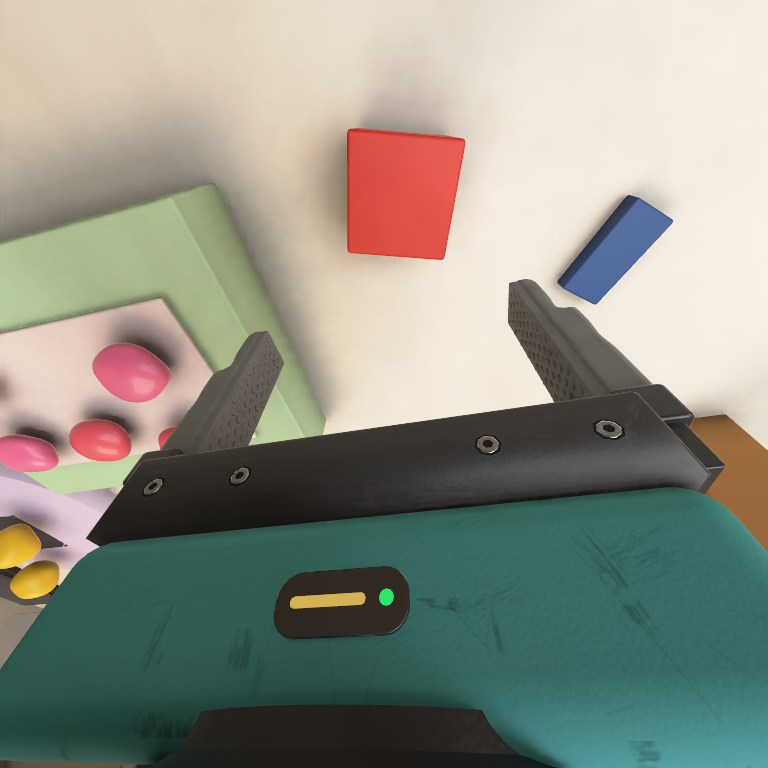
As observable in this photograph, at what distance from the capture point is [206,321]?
22.6cm

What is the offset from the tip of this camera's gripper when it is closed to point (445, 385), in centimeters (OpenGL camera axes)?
(6.4, -2.9, -18.6)

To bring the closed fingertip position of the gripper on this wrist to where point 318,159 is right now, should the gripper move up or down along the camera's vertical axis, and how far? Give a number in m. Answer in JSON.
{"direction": "up", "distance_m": 0.124}

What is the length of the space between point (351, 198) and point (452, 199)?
5.6 cm

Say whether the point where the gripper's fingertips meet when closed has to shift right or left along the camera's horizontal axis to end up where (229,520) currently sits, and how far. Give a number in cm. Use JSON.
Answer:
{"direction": "left", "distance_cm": 2.9}

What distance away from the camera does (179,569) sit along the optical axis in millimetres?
53

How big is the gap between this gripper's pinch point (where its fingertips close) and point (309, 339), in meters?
0.170

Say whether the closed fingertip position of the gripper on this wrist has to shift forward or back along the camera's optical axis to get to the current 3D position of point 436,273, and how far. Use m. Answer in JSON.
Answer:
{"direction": "forward", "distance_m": 0.112}

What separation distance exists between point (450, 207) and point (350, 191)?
0.056 meters

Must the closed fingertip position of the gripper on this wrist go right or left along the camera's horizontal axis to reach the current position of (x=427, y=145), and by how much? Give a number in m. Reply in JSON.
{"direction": "right", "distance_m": 0.021}

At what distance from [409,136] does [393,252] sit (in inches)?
2.21

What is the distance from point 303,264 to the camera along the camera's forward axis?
25.9 cm

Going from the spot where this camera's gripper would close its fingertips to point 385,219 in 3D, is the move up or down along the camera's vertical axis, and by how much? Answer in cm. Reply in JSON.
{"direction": "up", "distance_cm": 6.7}

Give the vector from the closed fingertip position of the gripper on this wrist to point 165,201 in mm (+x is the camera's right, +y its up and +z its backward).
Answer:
(-123, 75, -28)

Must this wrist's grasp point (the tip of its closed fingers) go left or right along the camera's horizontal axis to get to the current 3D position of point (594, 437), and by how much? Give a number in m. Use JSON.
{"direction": "right", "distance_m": 0.036}

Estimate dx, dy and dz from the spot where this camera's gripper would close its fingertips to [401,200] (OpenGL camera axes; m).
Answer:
(0.009, 0.074, -0.026)

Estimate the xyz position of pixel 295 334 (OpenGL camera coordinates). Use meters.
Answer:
(-0.083, 0.047, -0.300)

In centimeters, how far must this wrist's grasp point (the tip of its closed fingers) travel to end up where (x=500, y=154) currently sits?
15.9

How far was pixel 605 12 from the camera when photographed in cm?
17.2

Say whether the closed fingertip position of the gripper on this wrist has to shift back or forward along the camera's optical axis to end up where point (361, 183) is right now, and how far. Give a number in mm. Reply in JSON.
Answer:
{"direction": "forward", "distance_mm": 22}
